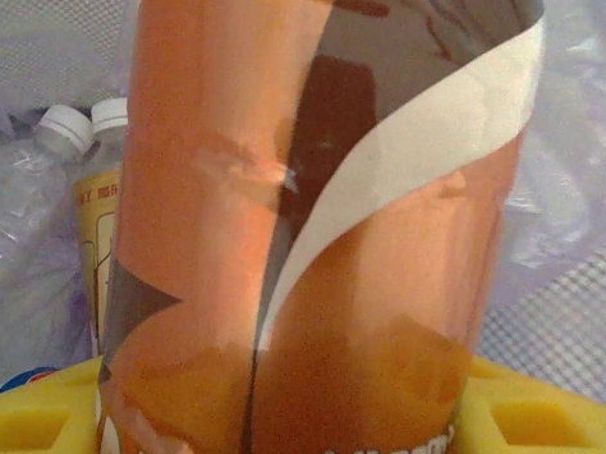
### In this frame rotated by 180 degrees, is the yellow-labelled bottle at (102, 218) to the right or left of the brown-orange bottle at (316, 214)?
right

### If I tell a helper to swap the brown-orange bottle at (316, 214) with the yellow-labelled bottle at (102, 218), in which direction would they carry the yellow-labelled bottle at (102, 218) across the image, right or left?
right

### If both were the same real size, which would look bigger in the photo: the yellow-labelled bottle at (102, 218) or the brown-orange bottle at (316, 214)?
the brown-orange bottle

